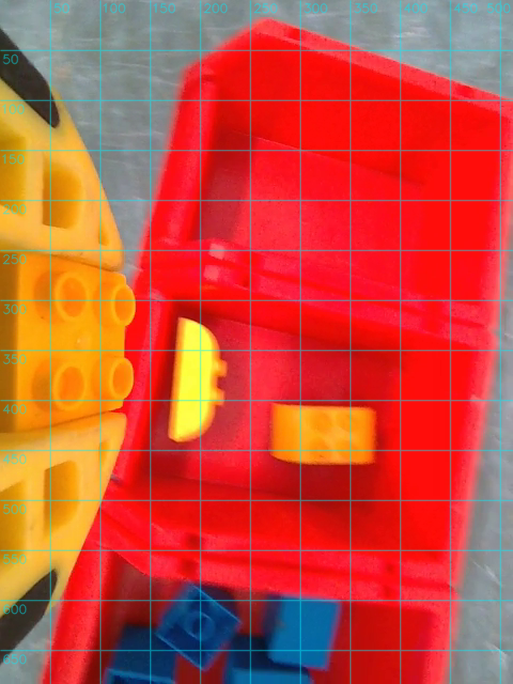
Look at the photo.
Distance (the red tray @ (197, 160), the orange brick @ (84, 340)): 17.0 cm
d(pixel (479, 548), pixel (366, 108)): 28.4 cm
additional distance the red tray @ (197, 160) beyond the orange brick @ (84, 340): 14.0 cm
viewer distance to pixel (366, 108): 22.6 cm
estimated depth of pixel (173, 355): 23.3 cm
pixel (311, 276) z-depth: 18.8 cm
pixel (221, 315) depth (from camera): 24.7 cm
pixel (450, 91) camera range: 20.7 cm
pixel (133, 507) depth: 18.3 cm
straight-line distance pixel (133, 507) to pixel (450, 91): 25.0 cm
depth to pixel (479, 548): 27.6 cm
